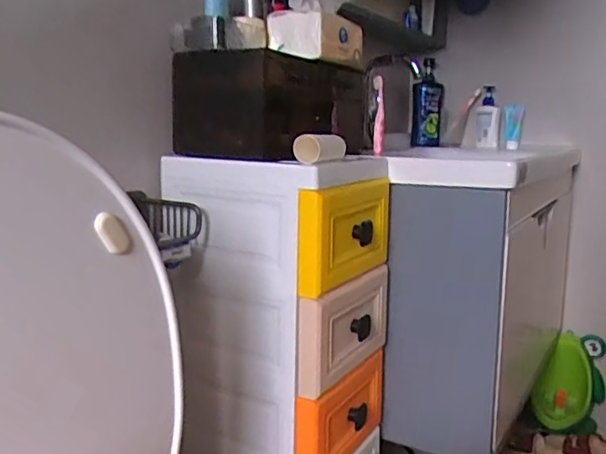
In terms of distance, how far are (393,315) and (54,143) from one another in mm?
675

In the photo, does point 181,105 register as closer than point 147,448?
No

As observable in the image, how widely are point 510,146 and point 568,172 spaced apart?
163mm

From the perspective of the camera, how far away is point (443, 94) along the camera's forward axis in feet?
5.192

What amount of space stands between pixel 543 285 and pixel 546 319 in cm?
11.2

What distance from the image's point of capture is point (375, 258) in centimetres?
92.2

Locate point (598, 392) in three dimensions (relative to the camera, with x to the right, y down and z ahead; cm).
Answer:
(81.1, 45.5, 152.5)

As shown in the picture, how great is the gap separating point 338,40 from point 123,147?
0.372 m

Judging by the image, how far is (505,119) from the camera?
1452 mm

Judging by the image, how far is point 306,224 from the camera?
2.419 feet

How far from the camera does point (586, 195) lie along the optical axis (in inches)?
58.10

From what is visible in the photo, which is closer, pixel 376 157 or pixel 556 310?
pixel 376 157

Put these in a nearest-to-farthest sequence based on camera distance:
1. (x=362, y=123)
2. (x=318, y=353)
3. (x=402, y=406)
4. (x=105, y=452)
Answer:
(x=105, y=452) → (x=318, y=353) → (x=402, y=406) → (x=362, y=123)

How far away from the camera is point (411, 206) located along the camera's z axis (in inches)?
36.79

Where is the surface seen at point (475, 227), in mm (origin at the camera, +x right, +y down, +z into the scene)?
(285, 1, 919)

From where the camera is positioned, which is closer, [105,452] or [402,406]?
[105,452]

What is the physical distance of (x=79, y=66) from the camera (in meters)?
0.823

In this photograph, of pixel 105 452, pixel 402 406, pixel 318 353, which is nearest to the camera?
pixel 105 452

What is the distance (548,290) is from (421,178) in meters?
0.892

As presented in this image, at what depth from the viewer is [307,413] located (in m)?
0.781

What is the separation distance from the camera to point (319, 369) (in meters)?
0.784

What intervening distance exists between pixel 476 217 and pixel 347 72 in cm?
32.2

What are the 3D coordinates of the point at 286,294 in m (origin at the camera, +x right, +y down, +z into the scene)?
(-0.023, 0.094, 0.785)
